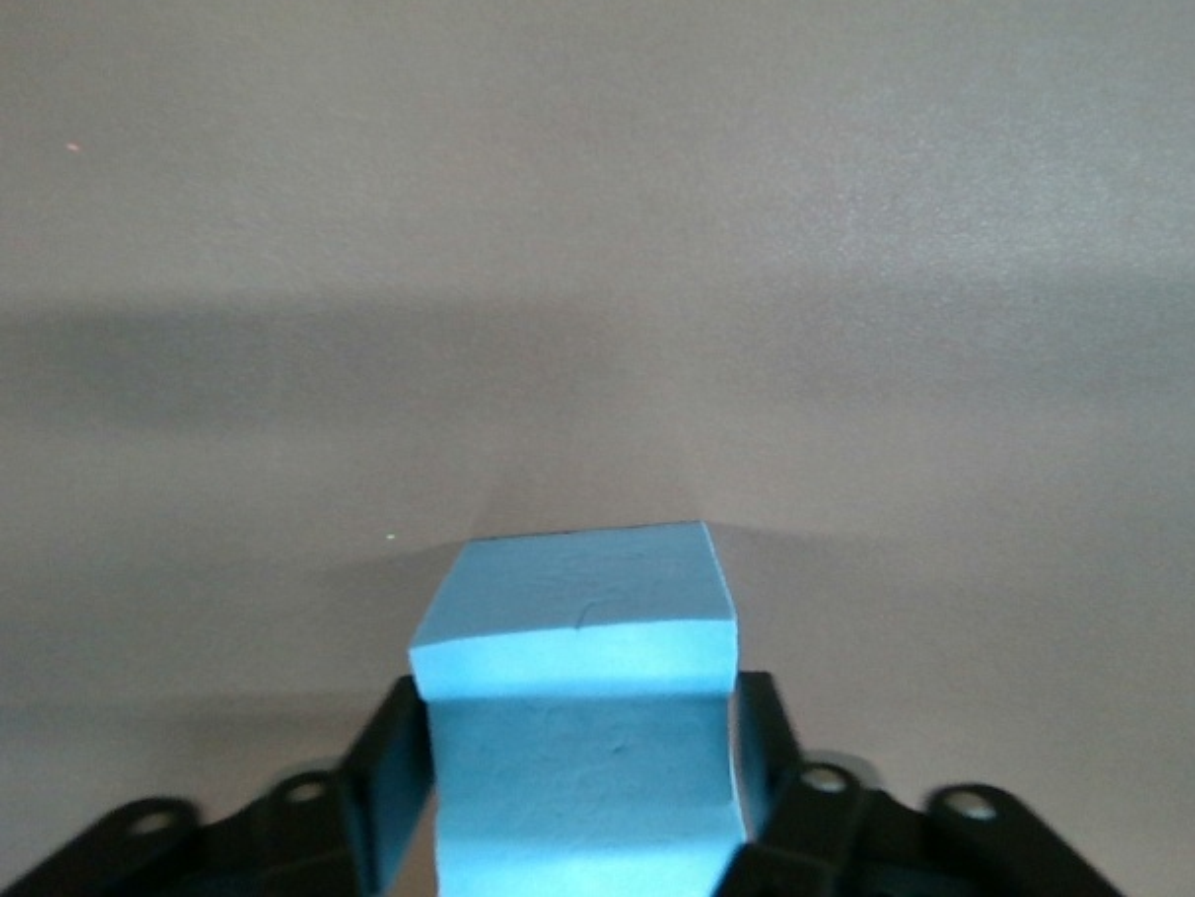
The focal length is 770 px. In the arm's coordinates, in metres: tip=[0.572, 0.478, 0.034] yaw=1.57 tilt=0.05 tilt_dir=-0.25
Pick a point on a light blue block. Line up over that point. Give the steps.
Light blue block: at (576, 740)
Going straight down, the gripper lands at: (585, 704)
Gap right in the image ~ 0.000 m
Gap up in the image ~ 0.005 m, after correcting for the viewing angle (in raw pixels, the point is below the landing spot)
Image right, in the arm's axes = (cos(yaw), sin(yaw)) = (cos(1.57), sin(1.57)) = (0.001, 1.000)
Image up, in the arm's axes = (-sin(yaw), cos(yaw)) = (-1.000, 0.001)
Move = gap right * image right + gap up * image up = 0.000 * (0.001, 1.000) + 0.005 * (-1.000, 0.001) = (-0.005, 0.000) m
Goal = tip + move = (0.572, 0.478) + (-0.005, 0.000) = (0.567, 0.478) m
Length of the move = sqrt((-0.005)**2 + 0.000**2) = 0.005 m
Lined up before moving (within 0.02 m)? 0.005 < 0.02, so yes
